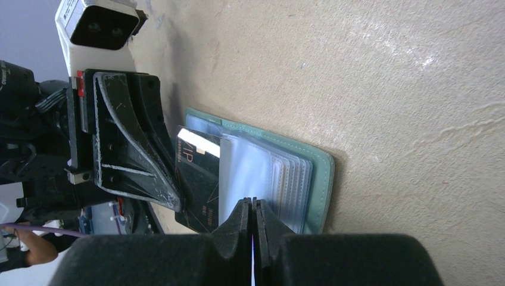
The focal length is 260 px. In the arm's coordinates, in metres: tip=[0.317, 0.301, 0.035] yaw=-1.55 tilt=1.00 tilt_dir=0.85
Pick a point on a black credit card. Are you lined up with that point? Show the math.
Black credit card: pixel (199, 145)
Going straight down, the gripper lands at: (288, 198)
Gap right in the image ≈ -0.061 m
Gap up in the image ≈ 0.030 m
Image right, in the arm's axes = (cos(yaw), sin(yaw)) = (cos(-1.55), sin(-1.55)) = (0.021, -1.000)
Image up, in the arm's axes = (-sin(yaw), cos(yaw)) = (1.000, 0.021)
Move = gap right * image right + gap up * image up = -0.061 * (0.021, -1.000) + 0.030 * (1.000, 0.021) = (0.029, 0.062) m
Target = tip + move = (0.317, 0.301) + (0.029, 0.062) = (0.346, 0.363) m
Distance to move = sqrt(0.029^2 + 0.062^2) = 0.068 m
Lined up (within 0.02 m)? 0.068 >= 0.02, so no
